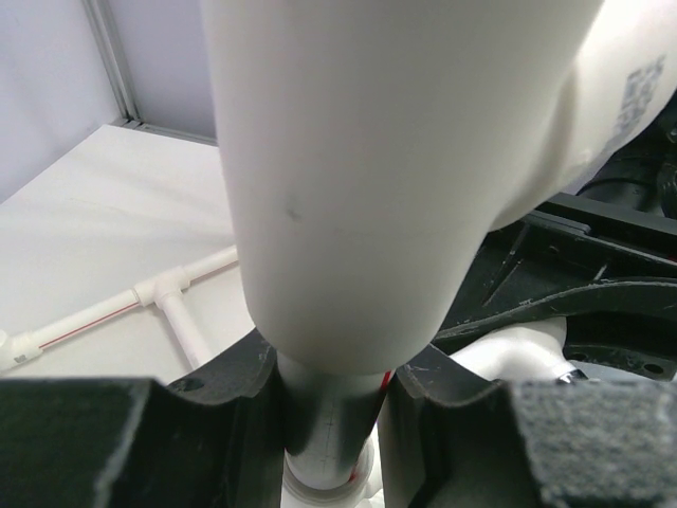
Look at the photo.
Is the spot at pixel (255, 37) at less than 10 cm from the camera?
yes
how far the spot at pixel (322, 397) from the spot at pixel (606, 328)
17.9 cm
distance from camera to the spot at pixel (129, 451)?
3.3 cm
Checking: how far is the spot at pixel (299, 295) from my camera right now?
6.5 cm
what is distance of the spot at pixel (318, 210) to the camera
5.3 cm
What's the depth to the spot at pixel (606, 328)?
20.4 cm
What is the distance between the camera and the spot at pixel (322, 397)?
8.9 cm
